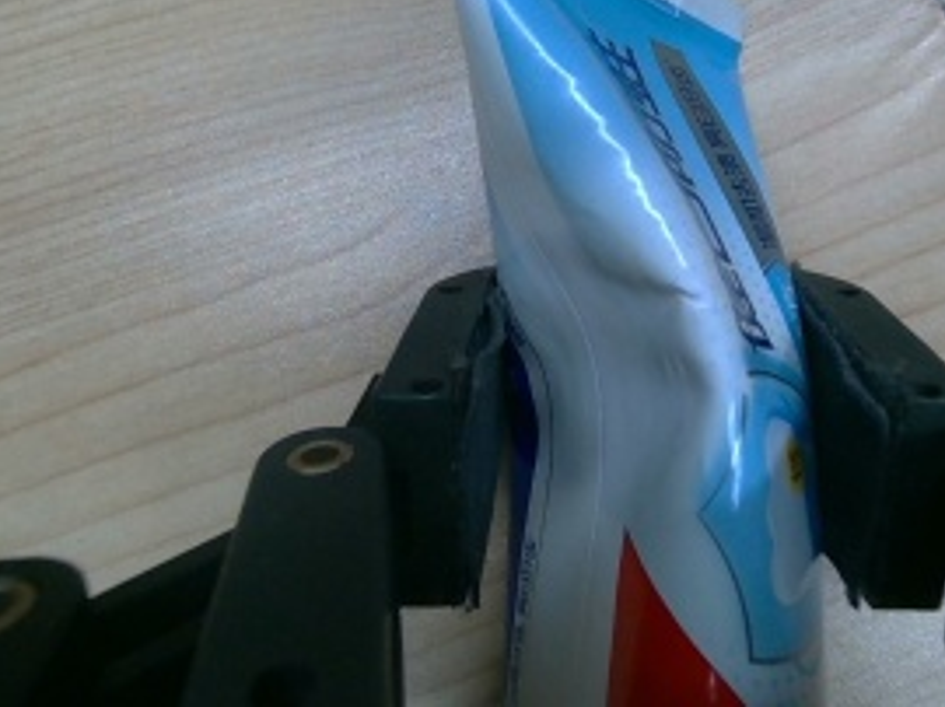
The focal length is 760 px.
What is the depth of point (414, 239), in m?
0.12
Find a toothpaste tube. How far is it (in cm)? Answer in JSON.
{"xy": [666, 533], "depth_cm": 7.1}
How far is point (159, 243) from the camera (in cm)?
12.0
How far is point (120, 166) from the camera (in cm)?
12.2
